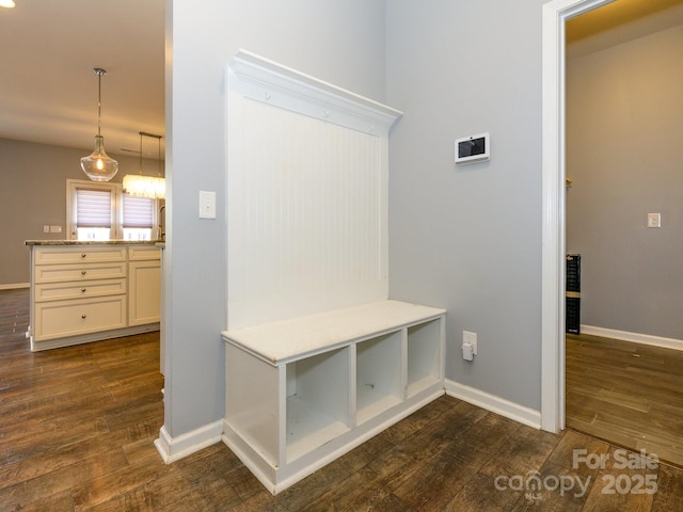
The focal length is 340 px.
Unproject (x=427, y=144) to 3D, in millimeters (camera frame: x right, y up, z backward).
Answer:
(544, 706, -2156)

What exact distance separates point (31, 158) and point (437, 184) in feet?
24.6

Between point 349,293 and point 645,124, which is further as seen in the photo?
point 645,124

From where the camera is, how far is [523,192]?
1.75 m

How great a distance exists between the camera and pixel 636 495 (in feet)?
4.08

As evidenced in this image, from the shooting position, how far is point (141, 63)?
3342 mm

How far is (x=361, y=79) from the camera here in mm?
2238

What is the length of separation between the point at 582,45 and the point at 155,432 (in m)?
4.42

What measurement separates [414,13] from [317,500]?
2.74 m

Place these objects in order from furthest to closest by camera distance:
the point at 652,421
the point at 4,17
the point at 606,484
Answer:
the point at 4,17
the point at 652,421
the point at 606,484

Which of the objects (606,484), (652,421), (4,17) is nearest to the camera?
(606,484)

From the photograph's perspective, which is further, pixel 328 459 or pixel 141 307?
pixel 141 307

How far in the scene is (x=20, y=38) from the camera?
9.47ft

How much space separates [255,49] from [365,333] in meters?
1.53

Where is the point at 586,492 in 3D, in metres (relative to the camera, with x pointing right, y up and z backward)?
(0.91, -0.87, -1.26)

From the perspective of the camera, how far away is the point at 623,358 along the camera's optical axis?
8.55ft

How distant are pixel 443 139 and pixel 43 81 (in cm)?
436

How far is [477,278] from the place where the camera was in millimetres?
1945

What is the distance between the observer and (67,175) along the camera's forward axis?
645cm

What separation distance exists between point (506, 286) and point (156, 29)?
10.7 feet

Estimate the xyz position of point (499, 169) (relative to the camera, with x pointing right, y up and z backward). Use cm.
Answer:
(86, 47, -184)

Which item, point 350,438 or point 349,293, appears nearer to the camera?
point 350,438

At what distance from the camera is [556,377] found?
1663 mm
